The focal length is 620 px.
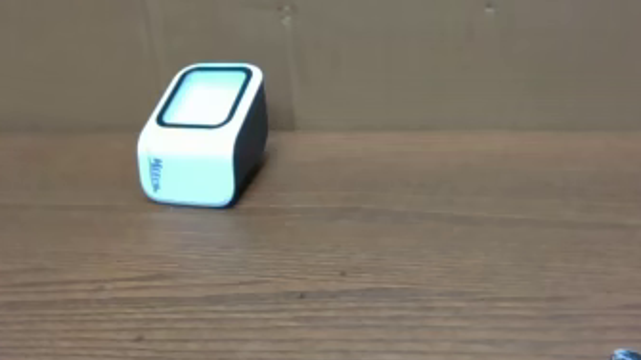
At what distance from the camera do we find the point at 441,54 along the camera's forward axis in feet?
1.961

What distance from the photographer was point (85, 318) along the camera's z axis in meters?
0.408

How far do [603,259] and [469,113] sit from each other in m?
0.231

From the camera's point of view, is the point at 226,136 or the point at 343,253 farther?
the point at 226,136

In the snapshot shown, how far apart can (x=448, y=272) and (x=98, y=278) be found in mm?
249

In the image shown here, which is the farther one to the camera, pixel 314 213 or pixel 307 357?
pixel 314 213

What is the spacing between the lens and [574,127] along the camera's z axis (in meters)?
0.602

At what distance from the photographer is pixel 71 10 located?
65.7 centimetres

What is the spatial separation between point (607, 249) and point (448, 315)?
13.0 centimetres

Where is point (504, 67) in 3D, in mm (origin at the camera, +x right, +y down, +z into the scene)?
(174, -106, 591)

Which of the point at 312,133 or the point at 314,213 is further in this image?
the point at 312,133

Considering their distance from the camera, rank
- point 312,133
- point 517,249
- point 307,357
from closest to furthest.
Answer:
point 307,357
point 517,249
point 312,133

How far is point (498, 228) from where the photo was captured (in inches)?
18.34

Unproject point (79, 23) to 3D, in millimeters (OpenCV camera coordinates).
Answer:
(-265, -171, 663)

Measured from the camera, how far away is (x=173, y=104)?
0.549 metres

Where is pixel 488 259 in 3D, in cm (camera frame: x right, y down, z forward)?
(11.5, 5.4, 43.3)

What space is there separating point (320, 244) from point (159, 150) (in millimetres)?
162

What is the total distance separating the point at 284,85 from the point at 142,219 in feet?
0.703

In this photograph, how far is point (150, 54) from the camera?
66.2cm

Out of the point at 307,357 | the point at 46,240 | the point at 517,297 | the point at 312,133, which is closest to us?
the point at 307,357

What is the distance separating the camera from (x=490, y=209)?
0.488 meters

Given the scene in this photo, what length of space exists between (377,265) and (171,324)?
0.145 metres

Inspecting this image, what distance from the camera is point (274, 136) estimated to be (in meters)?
0.649
